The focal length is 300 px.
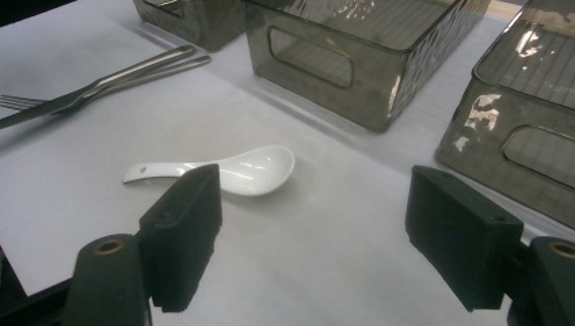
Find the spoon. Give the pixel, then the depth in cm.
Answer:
(231, 170), 21.6 cm

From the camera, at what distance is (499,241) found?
0.07 metres

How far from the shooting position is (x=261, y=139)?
0.815ft

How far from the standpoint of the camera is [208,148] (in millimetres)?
245

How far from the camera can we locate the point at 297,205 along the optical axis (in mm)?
207

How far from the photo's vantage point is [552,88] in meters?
0.26

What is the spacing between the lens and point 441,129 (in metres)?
0.24

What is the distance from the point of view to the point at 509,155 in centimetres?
18.0

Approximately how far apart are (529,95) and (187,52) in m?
0.31

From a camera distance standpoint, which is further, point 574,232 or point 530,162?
point 530,162

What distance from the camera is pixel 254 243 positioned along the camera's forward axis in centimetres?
19.2

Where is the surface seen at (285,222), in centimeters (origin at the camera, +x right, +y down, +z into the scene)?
(-0.1, 4.0, 20.0)

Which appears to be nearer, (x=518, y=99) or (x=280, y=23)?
(x=518, y=99)

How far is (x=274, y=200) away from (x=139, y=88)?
7.73 inches

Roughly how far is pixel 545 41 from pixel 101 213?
1.468 feet

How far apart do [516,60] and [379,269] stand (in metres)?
0.26

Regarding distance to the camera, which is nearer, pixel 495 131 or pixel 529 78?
pixel 495 131

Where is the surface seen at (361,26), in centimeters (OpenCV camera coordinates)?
(8.8, -16.1, 34.7)
